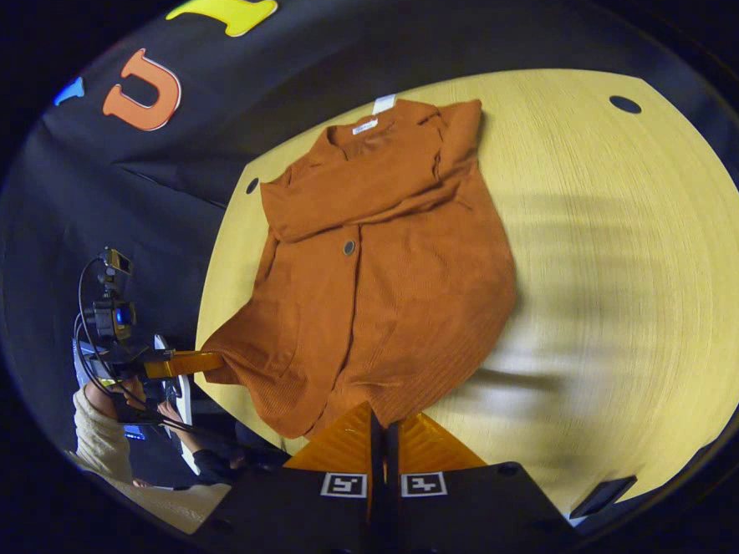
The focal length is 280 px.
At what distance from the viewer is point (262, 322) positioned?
0.427 metres

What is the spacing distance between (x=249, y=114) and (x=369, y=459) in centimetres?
71.1

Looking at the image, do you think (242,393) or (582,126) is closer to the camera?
(582,126)

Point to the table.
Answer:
(644, 266)

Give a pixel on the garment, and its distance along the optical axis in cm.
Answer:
(384, 266), 31.9 cm

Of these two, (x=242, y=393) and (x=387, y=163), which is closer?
(x=387, y=163)

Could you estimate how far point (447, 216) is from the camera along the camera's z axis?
0.294m

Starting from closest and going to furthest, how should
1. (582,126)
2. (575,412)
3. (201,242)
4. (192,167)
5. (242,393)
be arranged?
(575,412)
(582,126)
(242,393)
(192,167)
(201,242)

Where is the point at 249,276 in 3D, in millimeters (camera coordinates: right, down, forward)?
(-249, -3, 520)

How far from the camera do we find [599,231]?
193 mm

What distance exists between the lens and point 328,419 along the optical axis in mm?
296

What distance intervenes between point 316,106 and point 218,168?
483 mm

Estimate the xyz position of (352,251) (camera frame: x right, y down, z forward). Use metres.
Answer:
(-0.023, -0.038, 0.349)

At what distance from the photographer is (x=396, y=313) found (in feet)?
0.954

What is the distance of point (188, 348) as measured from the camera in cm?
106.7

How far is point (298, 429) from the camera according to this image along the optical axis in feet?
1.020

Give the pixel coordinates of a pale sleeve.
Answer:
(100,441)

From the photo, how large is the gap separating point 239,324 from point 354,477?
439 millimetres

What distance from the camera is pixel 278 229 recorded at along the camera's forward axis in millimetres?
449

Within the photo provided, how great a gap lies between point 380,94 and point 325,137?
0.172 m
